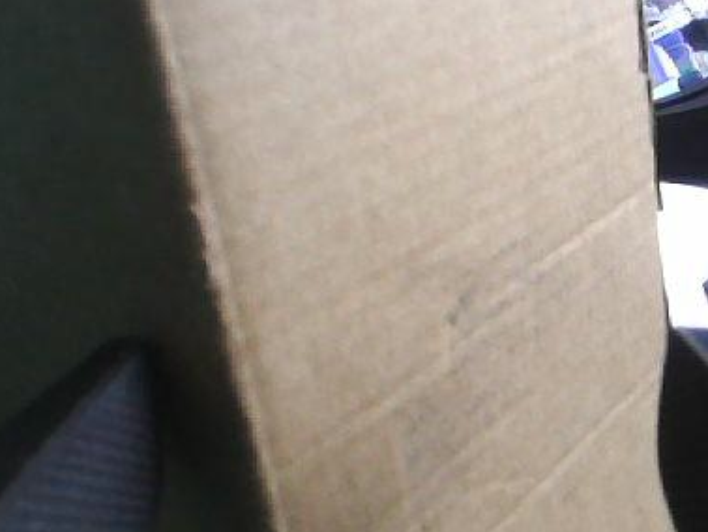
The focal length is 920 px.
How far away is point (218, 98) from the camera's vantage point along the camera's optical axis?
106 millimetres

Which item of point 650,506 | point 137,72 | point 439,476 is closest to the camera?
point 137,72

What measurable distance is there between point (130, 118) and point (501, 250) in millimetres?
67

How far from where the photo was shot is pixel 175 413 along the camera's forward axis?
12.3cm

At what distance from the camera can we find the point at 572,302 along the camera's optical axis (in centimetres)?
16.6

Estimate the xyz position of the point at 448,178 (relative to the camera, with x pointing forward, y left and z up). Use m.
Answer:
(0.138, -0.014, 0.013)

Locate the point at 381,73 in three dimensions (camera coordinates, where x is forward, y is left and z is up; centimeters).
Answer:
(12.4, -0.4, 2.6)

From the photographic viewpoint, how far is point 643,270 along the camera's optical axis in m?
0.183

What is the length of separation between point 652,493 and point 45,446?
0.140 metres

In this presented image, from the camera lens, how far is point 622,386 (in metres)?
0.183

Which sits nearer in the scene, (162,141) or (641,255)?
(162,141)

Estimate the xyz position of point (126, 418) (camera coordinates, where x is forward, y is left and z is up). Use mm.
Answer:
(109, 25, -17)

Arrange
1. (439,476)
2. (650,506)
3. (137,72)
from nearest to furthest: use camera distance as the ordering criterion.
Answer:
(137,72), (439,476), (650,506)

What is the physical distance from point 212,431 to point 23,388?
0.043m

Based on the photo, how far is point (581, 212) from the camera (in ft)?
0.542

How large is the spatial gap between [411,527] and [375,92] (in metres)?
0.064

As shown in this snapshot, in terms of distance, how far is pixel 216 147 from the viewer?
10.6 centimetres

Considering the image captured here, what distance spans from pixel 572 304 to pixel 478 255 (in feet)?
0.098

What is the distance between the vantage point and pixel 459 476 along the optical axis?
0.487ft

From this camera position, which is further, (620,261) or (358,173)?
(620,261)

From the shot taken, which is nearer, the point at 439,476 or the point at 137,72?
the point at 137,72

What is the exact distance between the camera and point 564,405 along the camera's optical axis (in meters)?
0.168
